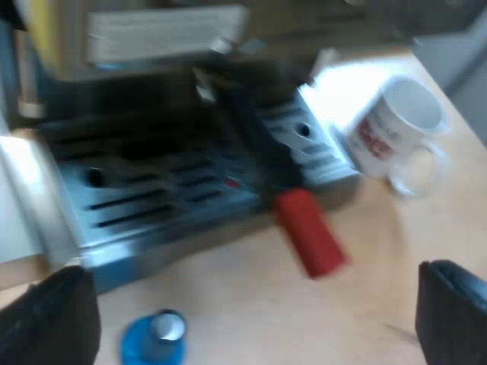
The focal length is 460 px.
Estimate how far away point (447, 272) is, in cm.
10.6
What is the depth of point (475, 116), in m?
1.349
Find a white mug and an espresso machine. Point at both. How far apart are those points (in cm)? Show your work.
White mug: at (399, 125), depth ~ 49.1 cm
Espresso machine: at (135, 174), depth ~ 38.1 cm
Offset in the image plane ~ 25.9 cm
Depth offset = 49.1 - 38.1 = 11.0 cm
Straight-line distance = sqrt(offset in the image plane**2 + depth offset**2) = sqrt(25.9**2 + 11.0**2) = 28.1 cm
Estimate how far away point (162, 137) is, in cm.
41.1
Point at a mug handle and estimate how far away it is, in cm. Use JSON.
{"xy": [396, 171], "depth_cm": 56.5}
